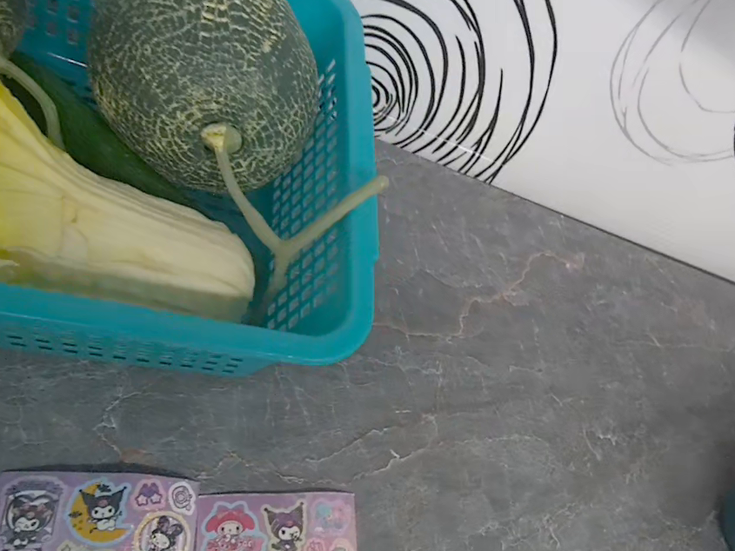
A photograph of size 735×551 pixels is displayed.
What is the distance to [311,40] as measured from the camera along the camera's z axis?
42.3cm

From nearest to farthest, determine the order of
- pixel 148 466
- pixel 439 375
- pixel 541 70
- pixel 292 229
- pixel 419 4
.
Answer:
pixel 148 466 → pixel 292 229 → pixel 439 375 → pixel 419 4 → pixel 541 70

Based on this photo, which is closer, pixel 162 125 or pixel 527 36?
pixel 162 125

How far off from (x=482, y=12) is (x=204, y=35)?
0.240 m

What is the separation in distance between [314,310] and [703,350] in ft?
1.507

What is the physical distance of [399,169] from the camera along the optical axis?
51.8 cm

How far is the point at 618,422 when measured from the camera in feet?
1.542

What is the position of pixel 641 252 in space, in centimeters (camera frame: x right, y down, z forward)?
(30.2, -2.4, 60.6)

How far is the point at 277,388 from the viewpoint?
0.375 m

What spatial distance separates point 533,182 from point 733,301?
29.7 cm

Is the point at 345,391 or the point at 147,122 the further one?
the point at 345,391

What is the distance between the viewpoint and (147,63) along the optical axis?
0.329 m

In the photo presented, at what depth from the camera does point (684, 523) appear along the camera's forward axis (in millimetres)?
441

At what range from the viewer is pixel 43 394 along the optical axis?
1.079 ft

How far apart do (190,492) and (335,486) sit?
8.1 centimetres

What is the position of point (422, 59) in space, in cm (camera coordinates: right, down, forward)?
(5.0, -16.3, 50.5)

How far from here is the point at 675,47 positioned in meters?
0.484

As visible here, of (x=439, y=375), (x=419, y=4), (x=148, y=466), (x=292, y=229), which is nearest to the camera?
(x=148, y=466)

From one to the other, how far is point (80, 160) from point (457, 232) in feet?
0.895

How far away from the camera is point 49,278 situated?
0.283 m

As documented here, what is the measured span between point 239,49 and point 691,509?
47.1 cm

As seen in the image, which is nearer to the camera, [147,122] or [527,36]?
[147,122]

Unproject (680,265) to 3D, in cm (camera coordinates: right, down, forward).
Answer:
(36.0, -1.1, 62.4)
